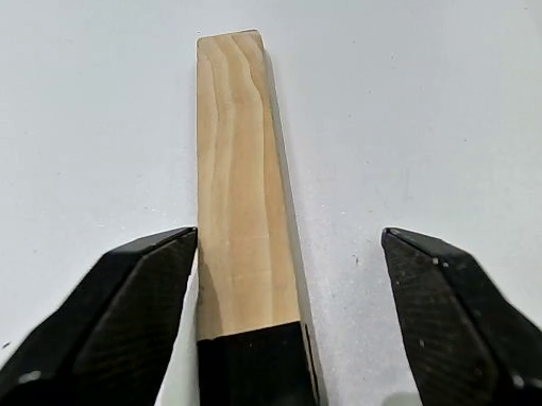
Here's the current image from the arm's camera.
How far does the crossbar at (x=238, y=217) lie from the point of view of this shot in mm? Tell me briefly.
About 106mm from the camera.
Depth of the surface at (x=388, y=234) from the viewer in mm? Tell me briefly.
The surface at (x=388, y=234) sits about 92mm away.
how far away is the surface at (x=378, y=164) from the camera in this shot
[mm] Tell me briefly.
126mm from the camera.
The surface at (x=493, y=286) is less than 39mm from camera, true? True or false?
false
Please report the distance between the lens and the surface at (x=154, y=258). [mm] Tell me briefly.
I'd say 77mm.
